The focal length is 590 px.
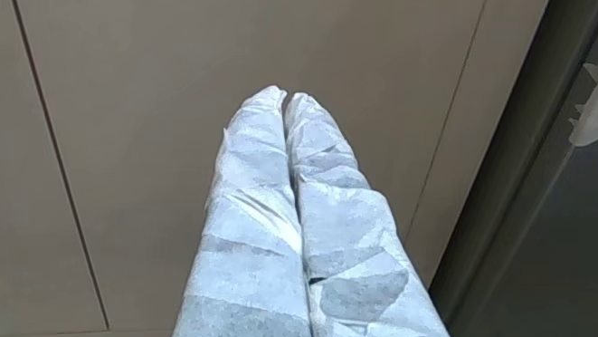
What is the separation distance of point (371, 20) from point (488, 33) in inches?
5.11

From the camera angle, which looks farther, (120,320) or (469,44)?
(120,320)

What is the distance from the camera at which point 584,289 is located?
0.88 meters

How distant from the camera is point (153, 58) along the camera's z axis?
0.58m

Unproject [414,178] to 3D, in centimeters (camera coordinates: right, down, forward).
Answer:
(14.6, 1.2, 78.1)

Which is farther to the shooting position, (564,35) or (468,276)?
(468,276)

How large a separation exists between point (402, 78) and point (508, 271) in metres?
0.32

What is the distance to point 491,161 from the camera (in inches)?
31.05

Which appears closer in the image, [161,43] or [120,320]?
[161,43]

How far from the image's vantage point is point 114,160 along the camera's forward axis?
0.67 metres

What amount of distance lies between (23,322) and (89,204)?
0.32 metres

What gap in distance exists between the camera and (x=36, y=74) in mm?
568

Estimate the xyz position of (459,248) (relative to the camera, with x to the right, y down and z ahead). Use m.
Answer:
(0.231, 0.116, 0.899)

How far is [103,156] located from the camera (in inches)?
26.17

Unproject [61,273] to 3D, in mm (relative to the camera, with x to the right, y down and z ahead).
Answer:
(-342, 150, 818)

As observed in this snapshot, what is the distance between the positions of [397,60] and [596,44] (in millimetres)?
187

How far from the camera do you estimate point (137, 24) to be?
54.6 cm

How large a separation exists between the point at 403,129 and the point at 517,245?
214 mm

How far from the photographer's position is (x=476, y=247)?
85.1 centimetres

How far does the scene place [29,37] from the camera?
21.04 inches

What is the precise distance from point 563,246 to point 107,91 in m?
0.59
